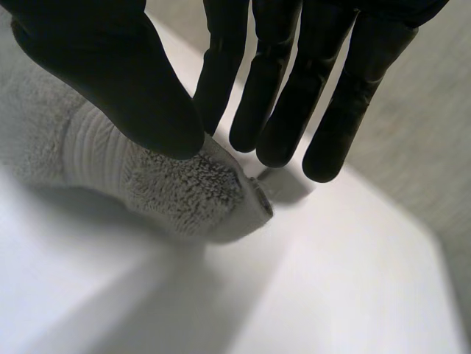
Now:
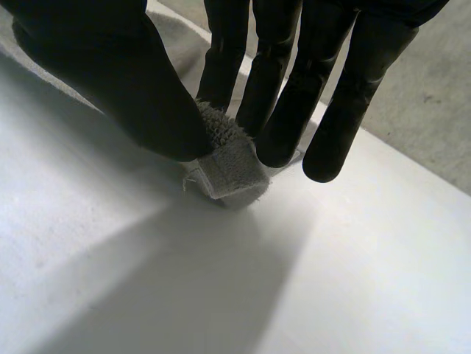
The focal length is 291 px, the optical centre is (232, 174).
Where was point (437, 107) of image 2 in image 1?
[385, 141]
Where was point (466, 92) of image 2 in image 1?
[408, 131]
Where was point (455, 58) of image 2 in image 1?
[400, 103]
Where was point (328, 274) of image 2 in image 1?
[266, 267]
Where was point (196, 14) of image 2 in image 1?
[193, 38]
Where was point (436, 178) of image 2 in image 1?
[382, 199]
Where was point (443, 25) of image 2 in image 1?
[392, 75]
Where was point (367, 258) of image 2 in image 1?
[299, 258]
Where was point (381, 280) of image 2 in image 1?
[306, 275]
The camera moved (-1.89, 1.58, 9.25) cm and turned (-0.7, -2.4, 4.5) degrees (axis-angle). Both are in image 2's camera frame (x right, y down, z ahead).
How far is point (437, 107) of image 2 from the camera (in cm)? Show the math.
Same point in image 1: (385, 141)
Lens distortion: small
With the camera's turn undone = (385, 141) rotated by (0.7, 2.4, -4.5) degrees = (398, 124)
Disparity in x = 398 - 437 = -39 px
Pixels from centre = 398 - 232 = 166 px
Depth = (focal length * move right - pixels from centre * move ahead) / disparity = (291 * (-1.89) - 166 * 9.25) / (-39) = (-549.99 - 1535.5) / (-39) = -2085.49 / (-39) = 53.5 cm
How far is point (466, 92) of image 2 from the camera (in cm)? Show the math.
Same point in image 1: (408, 131)
Lens distortion: small
With the camera's turn undone = (408, 131) rotated by (0.7, 2.4, -4.5) degrees = (421, 112)
Disparity in x = 421 - 466 = -45 px
Pixels from centre = 421 - 232 = 189 px
Depth = (focal length * move right - pixels from centre * move ahead) / disparity = (291 * (-1.89) - 189 * 9.25) / (-45) = (-549.99 - 1748.25) / (-45) = -2298.24 / (-45) = 51.1 cm
